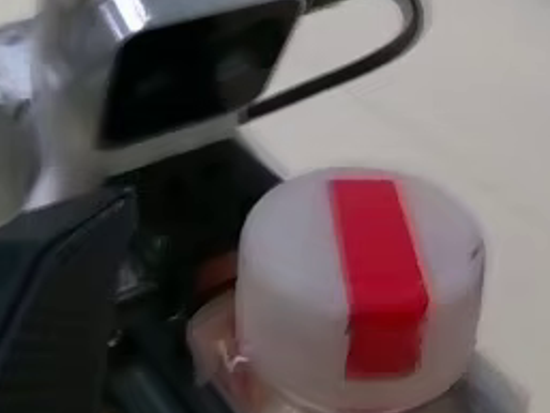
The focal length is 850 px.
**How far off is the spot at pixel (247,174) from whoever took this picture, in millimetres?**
208 millimetres.

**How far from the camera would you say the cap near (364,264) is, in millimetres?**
125 millimetres.

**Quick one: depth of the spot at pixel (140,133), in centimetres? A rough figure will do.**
19 centimetres.

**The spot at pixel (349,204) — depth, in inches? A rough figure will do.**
5 inches.

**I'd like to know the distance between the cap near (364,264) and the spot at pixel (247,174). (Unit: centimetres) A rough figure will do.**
9 centimetres.

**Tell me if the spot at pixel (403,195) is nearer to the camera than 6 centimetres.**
No.

